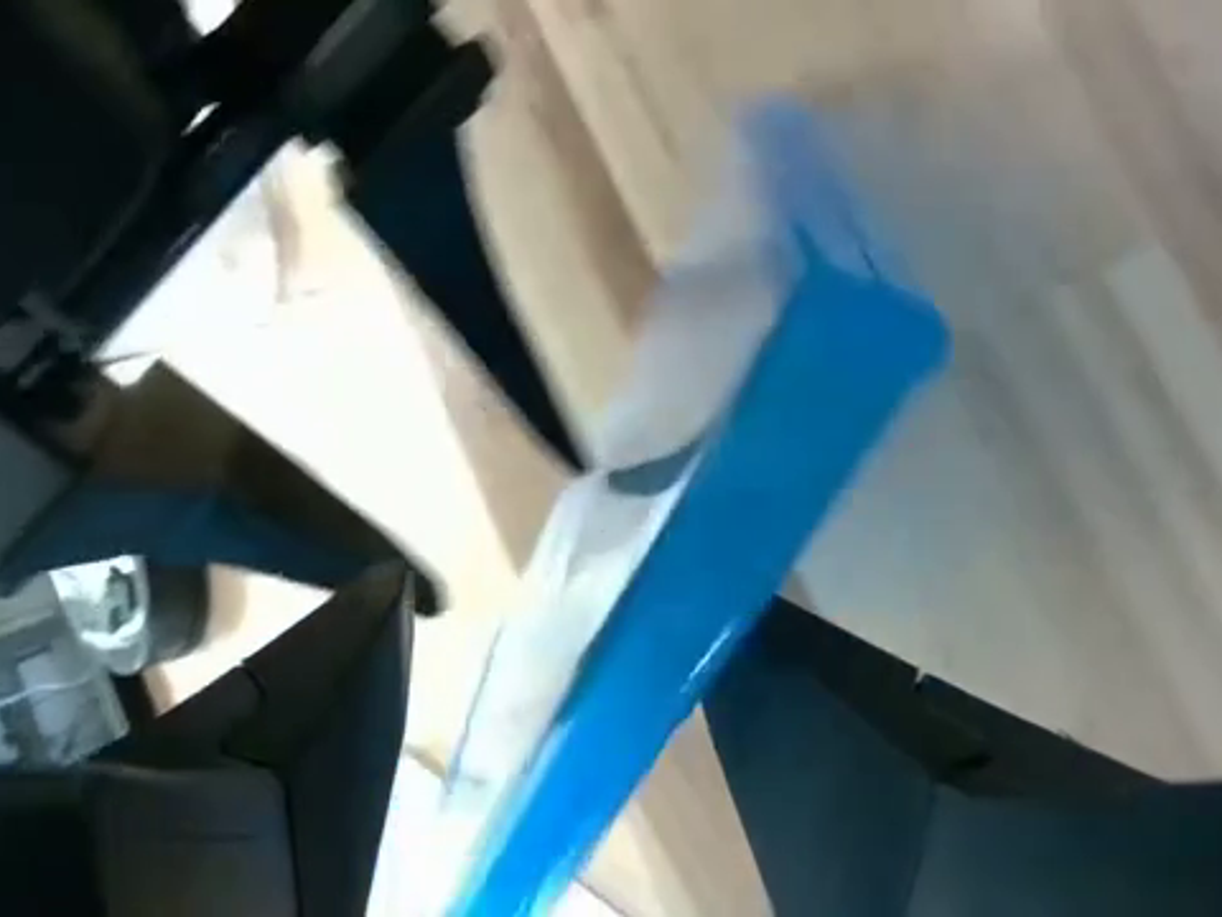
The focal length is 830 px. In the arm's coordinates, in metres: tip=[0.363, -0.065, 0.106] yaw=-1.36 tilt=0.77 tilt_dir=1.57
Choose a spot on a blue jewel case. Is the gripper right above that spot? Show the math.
Blue jewel case: pixel (693, 587)
Spot straight below the gripper: (853, 486)
Offset right in the picture ≈ 0.024 m (measured parallel to the ground, though from here the point appears left of the landing spot)
Offset up in the picture ≈ 0.011 m (measured parallel to the ground, though from here the point appears below the landing spot)
Picture right, in the arm's axes = (cos(yaw), sin(yaw)) = (cos(-1.36), sin(-1.36)) = (0.209, -0.978)
Picture up, in the arm's axes = (-sin(yaw), cos(yaw)) = (0.978, 0.209)
Move = offset right × picture right + offset up × picture up = 0.024 × (0.209, -0.978) + 0.011 × (0.978, 0.209) = (0.016, -0.021) m
Goal = tip + move = (0.363, -0.065) + (0.016, -0.021) = (0.379, -0.086) m
Distance to move = √(0.016² + (-0.021)²) = 0.026 m
Lined up (within 0.02 m)? 0.026 ≥ 0.02, so no
